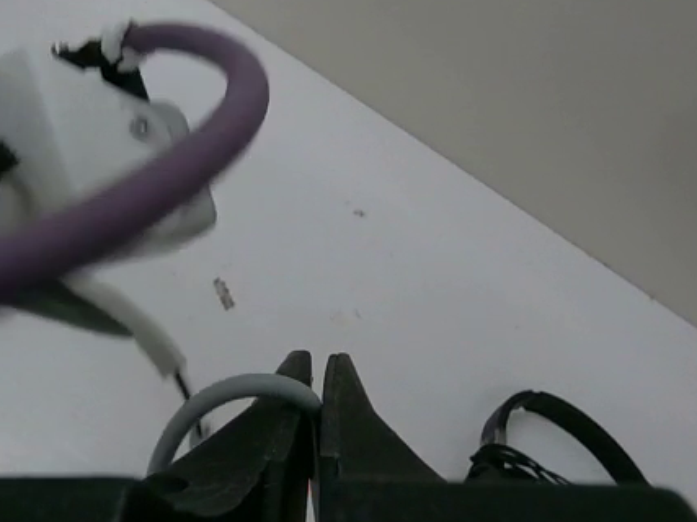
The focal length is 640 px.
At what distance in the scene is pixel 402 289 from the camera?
0.58 metres

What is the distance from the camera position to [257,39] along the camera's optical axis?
29.69 inches

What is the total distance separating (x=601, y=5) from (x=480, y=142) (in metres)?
0.18

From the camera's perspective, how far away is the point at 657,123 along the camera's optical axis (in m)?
0.56

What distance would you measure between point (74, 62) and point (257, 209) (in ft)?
1.40

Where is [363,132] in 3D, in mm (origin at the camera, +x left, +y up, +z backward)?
(-16, 138, -701)

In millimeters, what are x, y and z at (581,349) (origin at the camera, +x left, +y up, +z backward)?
(-218, -83, -596)

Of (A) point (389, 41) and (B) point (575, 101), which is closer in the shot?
(B) point (575, 101)

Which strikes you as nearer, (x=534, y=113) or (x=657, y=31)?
(x=657, y=31)

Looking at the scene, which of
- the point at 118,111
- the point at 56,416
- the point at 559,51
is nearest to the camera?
the point at 118,111

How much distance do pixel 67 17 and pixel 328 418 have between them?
0.72m

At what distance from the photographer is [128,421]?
1.450ft

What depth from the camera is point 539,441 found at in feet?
1.70

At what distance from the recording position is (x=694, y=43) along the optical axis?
514mm

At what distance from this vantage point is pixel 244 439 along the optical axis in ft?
0.30

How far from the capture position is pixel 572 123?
608 millimetres

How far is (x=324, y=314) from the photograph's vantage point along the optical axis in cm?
54.3

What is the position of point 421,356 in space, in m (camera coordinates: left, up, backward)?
(-0.062, -0.081, -0.542)

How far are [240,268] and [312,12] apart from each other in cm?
32.0

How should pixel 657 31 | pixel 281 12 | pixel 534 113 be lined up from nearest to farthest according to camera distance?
pixel 657 31, pixel 534 113, pixel 281 12

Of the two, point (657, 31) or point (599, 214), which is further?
point (599, 214)

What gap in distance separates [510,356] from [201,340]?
0.882 feet

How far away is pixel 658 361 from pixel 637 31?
0.996 ft
